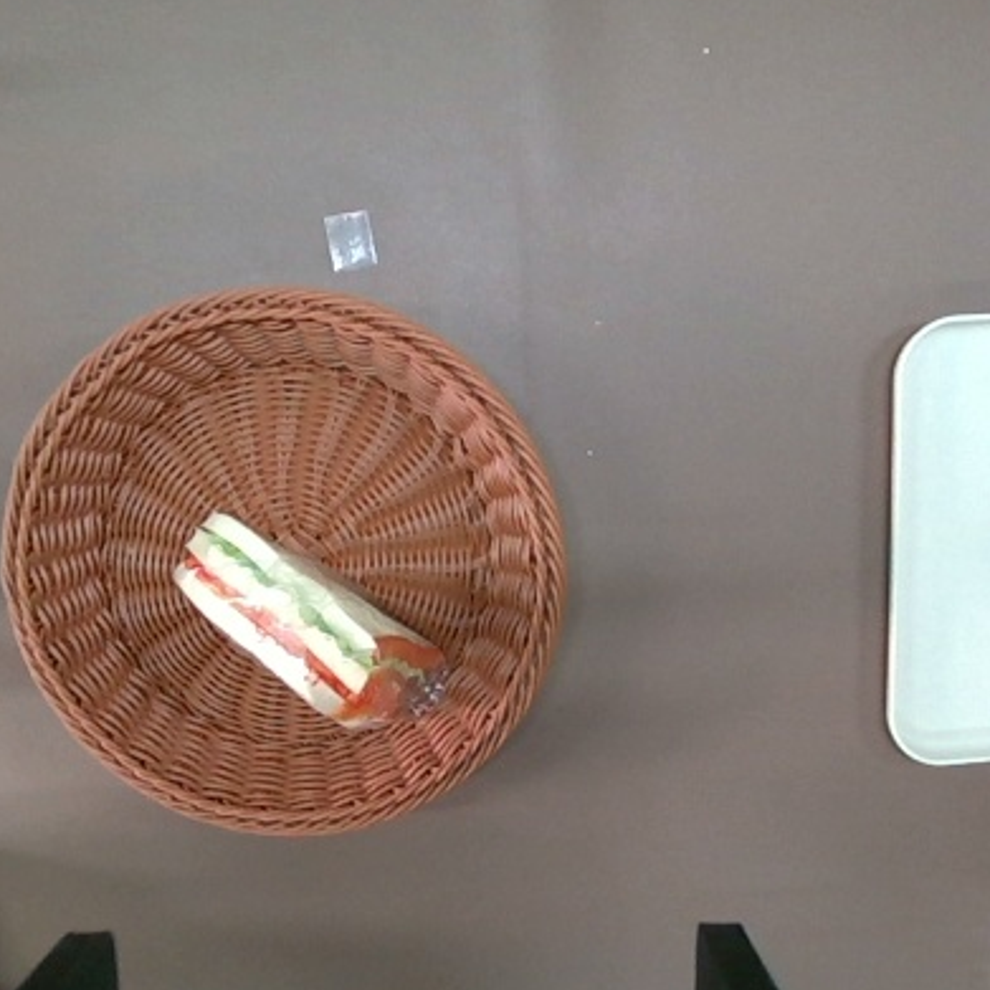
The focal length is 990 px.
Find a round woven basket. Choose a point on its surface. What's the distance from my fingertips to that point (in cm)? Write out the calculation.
Where the fingertips would meet: at (400, 896), depth ≈ 16.3 cm
Round woven basket: at (317, 416), depth ≈ 54.5 cm
Ahead = object depth - fingertip depth = 54.5 - 16.3 = 38.2 cm
Right of the fingertips ≈ -7.4 cm
Down from the fingertips ≈ -14.4 cm
Total distance = √(ahead² + right² + down²) = √(38.2² + (-7.4)² + (-14.4)²) = 41.5 cm
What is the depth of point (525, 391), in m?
0.557
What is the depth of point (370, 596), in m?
0.561
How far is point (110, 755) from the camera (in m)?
0.534
